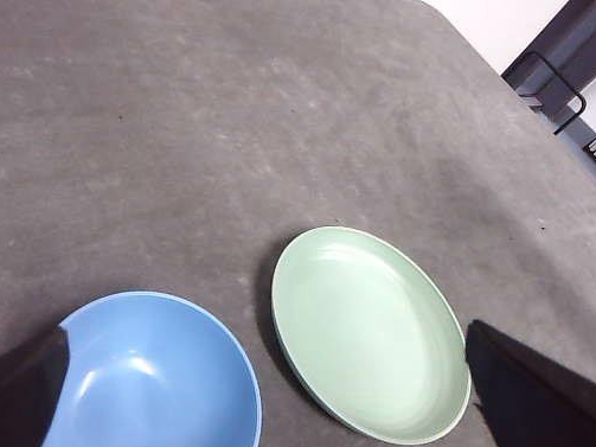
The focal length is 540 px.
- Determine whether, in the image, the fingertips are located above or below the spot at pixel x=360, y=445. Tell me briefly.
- The fingertips appear above the spot at pixel x=360, y=445 in the image.
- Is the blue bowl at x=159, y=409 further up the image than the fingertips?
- No.
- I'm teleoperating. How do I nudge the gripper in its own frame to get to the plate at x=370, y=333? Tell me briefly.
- It's 89 millimetres right, 202 millimetres down and 307 millimetres forward.
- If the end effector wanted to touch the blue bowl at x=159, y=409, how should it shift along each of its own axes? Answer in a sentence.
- The fingertips will meet the blue bowl at x=159, y=409 after a gripper-frame move of 74 millimetres left, 177 millimetres down and 182 millimetres forward.
